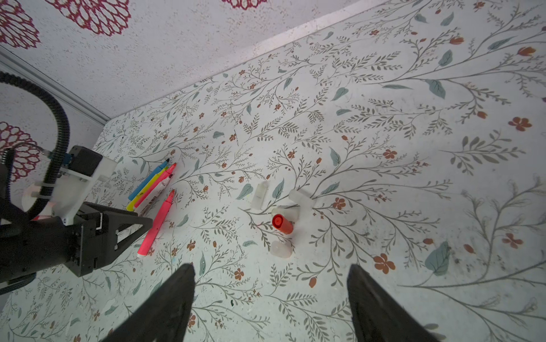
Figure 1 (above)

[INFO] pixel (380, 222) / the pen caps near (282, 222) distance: 114 mm
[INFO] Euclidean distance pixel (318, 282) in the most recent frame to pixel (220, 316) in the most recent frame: 138 mm
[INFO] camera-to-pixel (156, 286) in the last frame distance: 309 mm
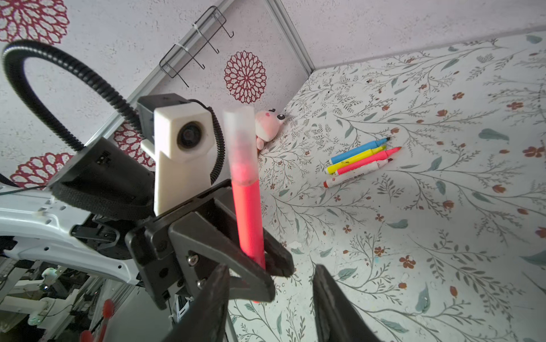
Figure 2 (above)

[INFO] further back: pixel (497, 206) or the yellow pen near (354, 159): The yellow pen near (354, 159)
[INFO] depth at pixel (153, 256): 140 mm
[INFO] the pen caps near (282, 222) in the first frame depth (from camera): 231 mm
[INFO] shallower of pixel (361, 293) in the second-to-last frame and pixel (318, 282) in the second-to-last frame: Pixel (361, 293) in the second-to-last frame
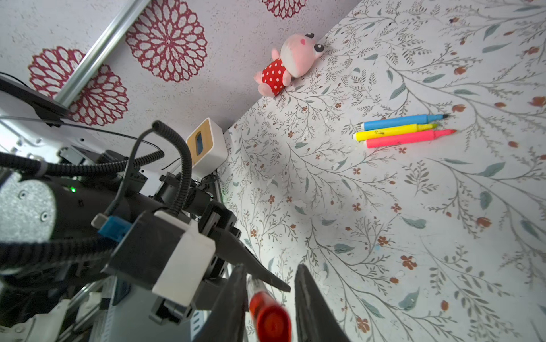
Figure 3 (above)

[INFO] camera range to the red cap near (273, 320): 87 mm
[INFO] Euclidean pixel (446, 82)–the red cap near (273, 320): 429 mm
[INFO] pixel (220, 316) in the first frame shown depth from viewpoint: 248 mm
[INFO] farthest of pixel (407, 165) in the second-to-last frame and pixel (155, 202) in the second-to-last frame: Pixel (407, 165) in the second-to-last frame
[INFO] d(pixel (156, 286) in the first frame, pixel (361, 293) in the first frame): 347 mm
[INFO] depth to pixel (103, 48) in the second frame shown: 510 mm
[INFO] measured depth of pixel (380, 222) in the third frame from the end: 222 mm
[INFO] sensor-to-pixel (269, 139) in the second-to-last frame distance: 640 mm
